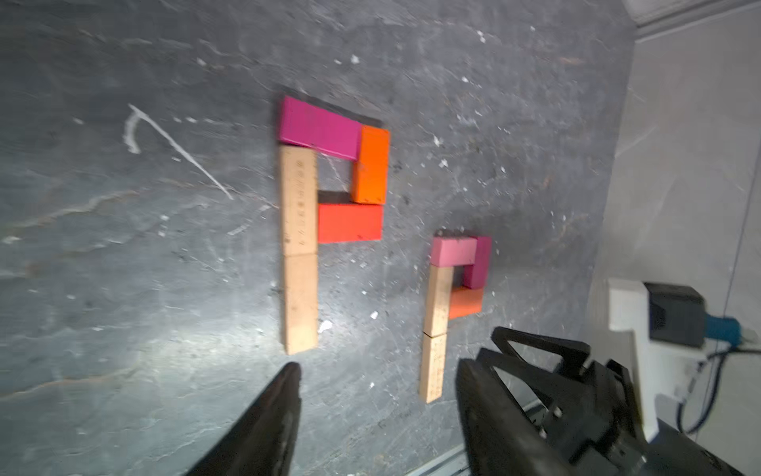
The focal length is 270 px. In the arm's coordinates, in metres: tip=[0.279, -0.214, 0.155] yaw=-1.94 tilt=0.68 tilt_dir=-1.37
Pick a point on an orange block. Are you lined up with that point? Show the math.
Orange block: pixel (371, 166)
Going straight down, the gripper lands at: (284, 281)
Gap right in the picture ≈ 0.073 m
Gap up in the picture ≈ 0.082 m
Picture right, in the arm's axes = (cos(yaw), sin(yaw)) = (cos(-1.94), sin(-1.94)) = (-0.361, -0.933)
Picture up, in the arm's axes = (-sin(yaw), cos(yaw)) = (0.933, -0.361)
Move = gap right * picture right + gap up * picture up = 0.073 * (-0.361, -0.933) + 0.082 * (0.933, -0.361) = (0.050, -0.098) m
New position = tip + move = (0.279, -0.214) + (0.050, -0.098) = (0.329, -0.312) m
Length of the move = sqrt(0.050^2 + (-0.098)^2) = 0.110 m
Lined up (within 0.02 m)? 0.110 >= 0.02, so no
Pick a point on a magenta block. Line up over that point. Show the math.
Magenta block: pixel (477, 271)
Going straight down, the gripper lands at: (284, 281)
Gap right in the picture ≈ 0.228 m
Gap up in the picture ≈ -0.029 m (as if seen from straight overhead; perspective puts the point's pixel above the landing spot)
Picture right, in the arm's axes = (cos(yaw), sin(yaw)) = (cos(-1.94), sin(-1.94)) = (-0.361, -0.933)
Picture up, in the arm's axes = (-sin(yaw), cos(yaw)) = (0.933, -0.361)
Move = gap right * picture right + gap up * picture up = 0.228 * (-0.361, -0.933) + (-0.029) * (0.933, -0.361) = (-0.109, -0.202) m
New position = tip + move = (0.279, -0.214) + (-0.109, -0.202) = (0.170, -0.416) m
Length of the move = sqrt((-0.109)^2 + (-0.202)^2) = 0.230 m
Lined up to begin with (within 0.02 m)? 0.230 >= 0.02, so no
